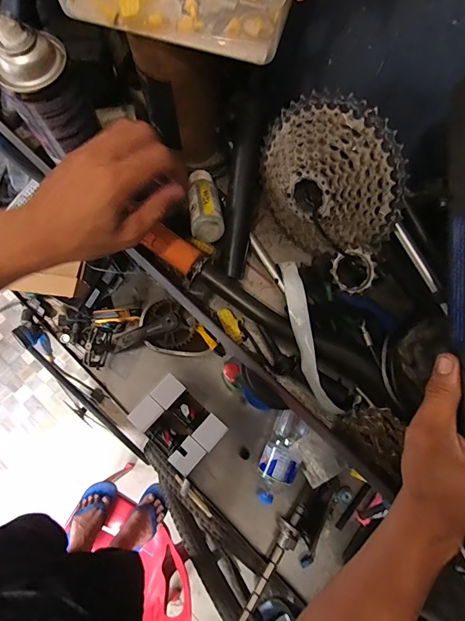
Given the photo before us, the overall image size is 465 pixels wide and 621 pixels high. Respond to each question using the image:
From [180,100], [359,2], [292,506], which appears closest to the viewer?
[359,2]

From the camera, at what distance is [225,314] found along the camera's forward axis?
0.40 meters

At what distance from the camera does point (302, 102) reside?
341 mm

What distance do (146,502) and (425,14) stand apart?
1.33 metres

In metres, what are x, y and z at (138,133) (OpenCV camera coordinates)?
(-0.075, -0.142, 0.293)

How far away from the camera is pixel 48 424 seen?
1686mm

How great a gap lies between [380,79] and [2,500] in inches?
77.17

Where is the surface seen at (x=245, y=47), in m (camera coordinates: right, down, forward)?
(0.010, -0.215, 0.300)

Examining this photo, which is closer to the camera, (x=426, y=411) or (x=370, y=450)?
(x=426, y=411)

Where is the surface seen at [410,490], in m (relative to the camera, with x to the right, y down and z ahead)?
(0.140, 0.141, 0.285)

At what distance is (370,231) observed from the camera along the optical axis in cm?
35.6

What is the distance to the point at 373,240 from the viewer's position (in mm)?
363

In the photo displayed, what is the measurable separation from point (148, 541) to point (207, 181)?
3.911ft

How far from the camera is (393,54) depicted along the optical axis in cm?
32.3

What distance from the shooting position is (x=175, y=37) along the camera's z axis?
0.30 m

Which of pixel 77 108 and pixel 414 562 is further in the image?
pixel 77 108

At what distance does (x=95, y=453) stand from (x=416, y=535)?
165.6 centimetres

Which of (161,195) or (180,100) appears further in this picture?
(180,100)

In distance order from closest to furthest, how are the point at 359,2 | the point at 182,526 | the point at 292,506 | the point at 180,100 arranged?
the point at 359,2 → the point at 180,100 → the point at 292,506 → the point at 182,526

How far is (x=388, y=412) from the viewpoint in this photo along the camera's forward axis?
35.1 centimetres

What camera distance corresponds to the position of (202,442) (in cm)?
83.8

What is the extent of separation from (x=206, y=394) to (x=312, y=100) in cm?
76.8

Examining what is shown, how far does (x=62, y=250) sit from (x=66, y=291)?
614 mm
